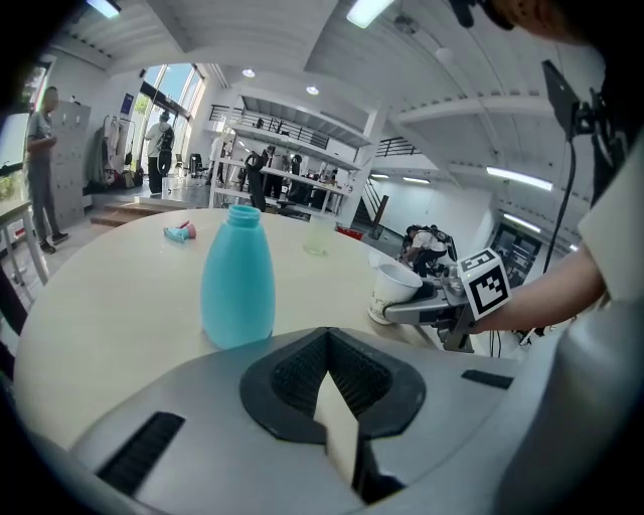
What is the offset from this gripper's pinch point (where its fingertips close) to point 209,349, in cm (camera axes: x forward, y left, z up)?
(1.1, 12.7, -4.5)

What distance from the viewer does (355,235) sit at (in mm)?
2172

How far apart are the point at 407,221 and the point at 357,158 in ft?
13.333

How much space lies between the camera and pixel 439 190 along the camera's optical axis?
13.971ft

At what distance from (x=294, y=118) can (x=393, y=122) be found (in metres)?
1.868

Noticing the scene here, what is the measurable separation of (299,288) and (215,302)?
6.62 inches

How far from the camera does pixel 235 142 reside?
5.575 ft

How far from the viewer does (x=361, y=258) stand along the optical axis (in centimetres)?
52.7

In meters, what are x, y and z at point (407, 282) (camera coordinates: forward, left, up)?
(0.248, -0.147, -0.048)

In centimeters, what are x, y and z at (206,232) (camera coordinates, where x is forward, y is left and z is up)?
(34.2, 31.2, 6.0)

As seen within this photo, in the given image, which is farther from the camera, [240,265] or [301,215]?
[301,215]

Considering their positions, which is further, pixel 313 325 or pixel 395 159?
pixel 395 159

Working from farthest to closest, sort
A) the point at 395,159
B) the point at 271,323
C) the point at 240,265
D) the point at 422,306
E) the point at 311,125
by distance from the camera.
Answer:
the point at 395,159
the point at 311,125
the point at 422,306
the point at 271,323
the point at 240,265

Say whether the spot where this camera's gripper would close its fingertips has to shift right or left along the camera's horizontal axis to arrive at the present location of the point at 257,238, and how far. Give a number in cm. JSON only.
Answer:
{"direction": "left", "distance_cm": 6.1}

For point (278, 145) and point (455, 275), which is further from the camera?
point (278, 145)

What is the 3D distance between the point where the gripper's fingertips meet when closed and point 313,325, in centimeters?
10.4

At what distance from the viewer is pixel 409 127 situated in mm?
2229

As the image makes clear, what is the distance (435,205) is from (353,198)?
390.1 cm

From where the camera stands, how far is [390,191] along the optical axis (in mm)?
6082

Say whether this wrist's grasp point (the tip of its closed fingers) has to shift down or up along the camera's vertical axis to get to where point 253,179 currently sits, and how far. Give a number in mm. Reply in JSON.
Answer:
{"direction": "up", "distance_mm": 753}

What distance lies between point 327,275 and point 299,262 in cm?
7.5

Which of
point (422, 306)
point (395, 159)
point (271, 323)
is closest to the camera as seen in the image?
point (271, 323)

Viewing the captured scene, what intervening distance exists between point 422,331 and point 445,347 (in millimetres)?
58

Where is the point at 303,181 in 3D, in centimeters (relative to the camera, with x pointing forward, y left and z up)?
(192.0, 28.3, 99.7)

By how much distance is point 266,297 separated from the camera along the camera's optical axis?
0.127 meters

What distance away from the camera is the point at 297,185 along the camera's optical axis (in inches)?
100.55

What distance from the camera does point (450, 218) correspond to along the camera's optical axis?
13.005 ft
